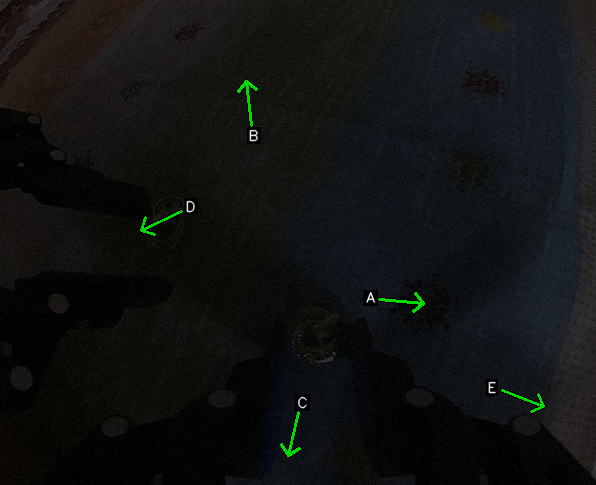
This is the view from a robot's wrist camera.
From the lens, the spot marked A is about 11.7 cm away.
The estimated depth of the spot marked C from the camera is 10.4 cm.
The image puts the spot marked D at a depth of 15.0 cm.
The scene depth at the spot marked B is 17.4 cm.
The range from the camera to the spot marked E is 9.3 cm.
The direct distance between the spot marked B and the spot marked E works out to 20.1 cm.
